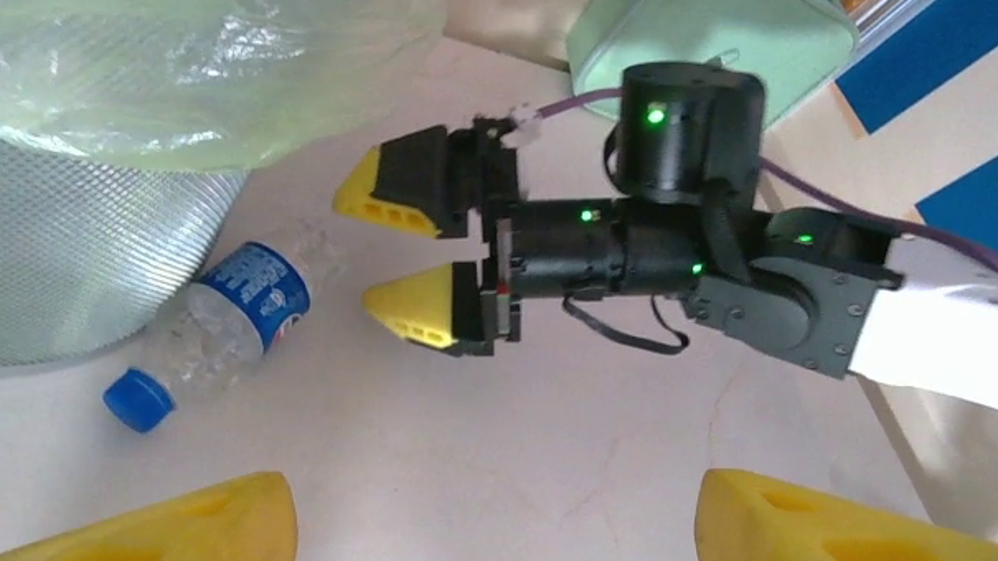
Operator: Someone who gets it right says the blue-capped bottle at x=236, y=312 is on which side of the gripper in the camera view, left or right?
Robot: left
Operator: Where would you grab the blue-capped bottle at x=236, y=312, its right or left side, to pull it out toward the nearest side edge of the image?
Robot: left
